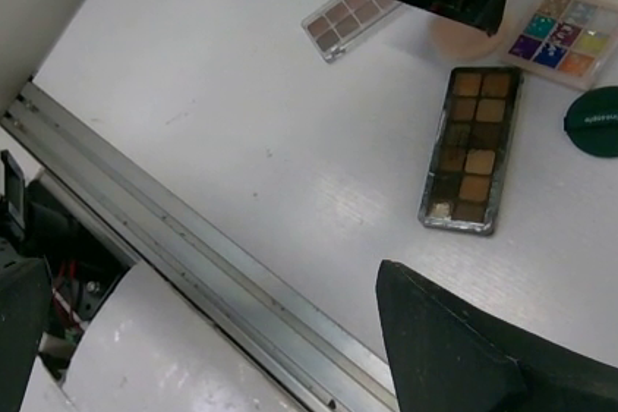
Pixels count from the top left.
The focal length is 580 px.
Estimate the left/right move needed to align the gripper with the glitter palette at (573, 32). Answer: right by 25.3 centimetres
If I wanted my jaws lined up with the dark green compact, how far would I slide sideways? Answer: right by 25.7 centimetres
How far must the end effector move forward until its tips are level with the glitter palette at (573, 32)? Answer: approximately 28.2 centimetres
